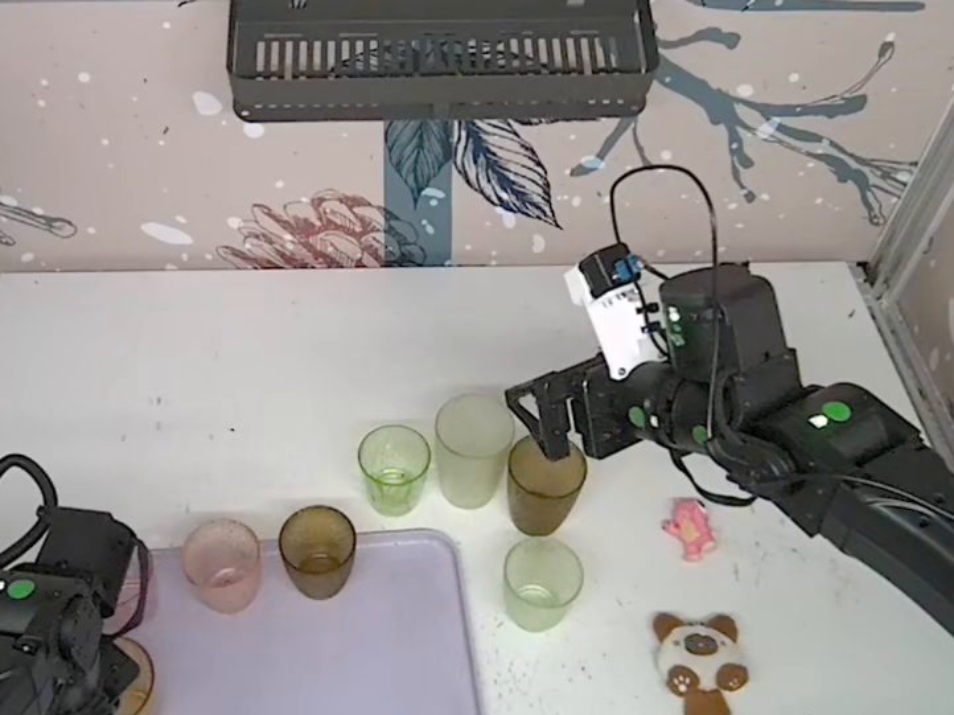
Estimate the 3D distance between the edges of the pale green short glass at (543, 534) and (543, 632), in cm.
9.4
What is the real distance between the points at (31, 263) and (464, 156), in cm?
57.8
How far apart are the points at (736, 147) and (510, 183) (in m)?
0.27
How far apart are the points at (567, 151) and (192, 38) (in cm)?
45.1
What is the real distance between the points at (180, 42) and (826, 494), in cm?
78.1
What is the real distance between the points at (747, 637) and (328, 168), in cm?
68.6
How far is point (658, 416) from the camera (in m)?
0.66
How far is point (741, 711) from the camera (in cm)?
87.0
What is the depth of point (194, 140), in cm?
112.1
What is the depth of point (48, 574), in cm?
64.7
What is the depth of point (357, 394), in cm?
110.3
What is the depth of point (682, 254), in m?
1.25
